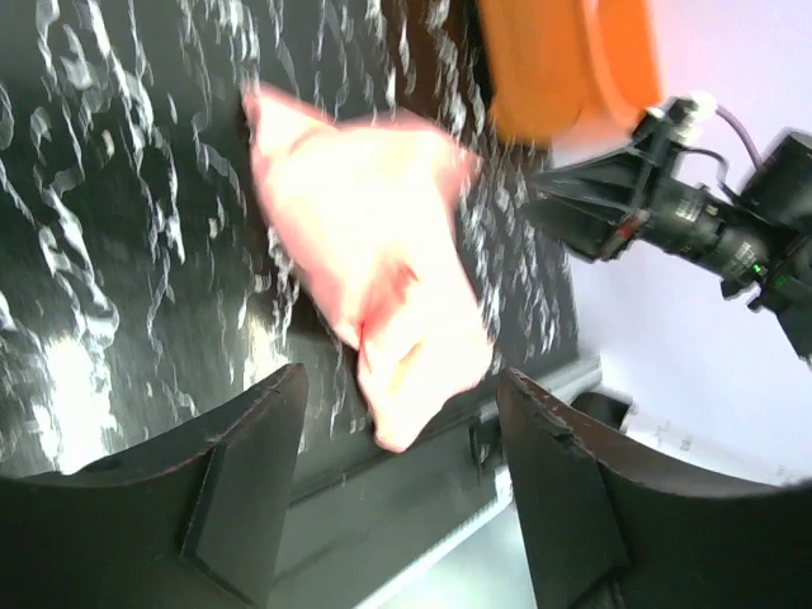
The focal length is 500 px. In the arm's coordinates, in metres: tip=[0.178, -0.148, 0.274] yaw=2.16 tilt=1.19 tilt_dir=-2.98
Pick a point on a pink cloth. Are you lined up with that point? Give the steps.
Pink cloth: at (359, 197)
Going straight down, the gripper lands at: (113, 373)
Offset right in the picture ~ 0.141 m
Offset up in the picture ~ 0.143 m
Picture right, in the arm's axes = (cos(yaw), sin(yaw)) = (cos(2.16), sin(2.16)) = (-0.556, 0.831)
Picture up, in the arm's axes = (-sin(yaw), cos(yaw)) = (-0.831, -0.556)
Move = offset right * picture right + offset up * picture up = 0.141 * (-0.556, 0.831) + 0.143 * (-0.831, -0.556) = (-0.197, 0.038) m
New position = tip + move = (0.178, -0.148) + (-0.197, 0.038) = (-0.019, -0.110) m
Distance to move = sqrt((-0.197)**2 + 0.038**2) = 0.201 m
Lined up (within 0.02 m)? 0.201 >= 0.02, so no
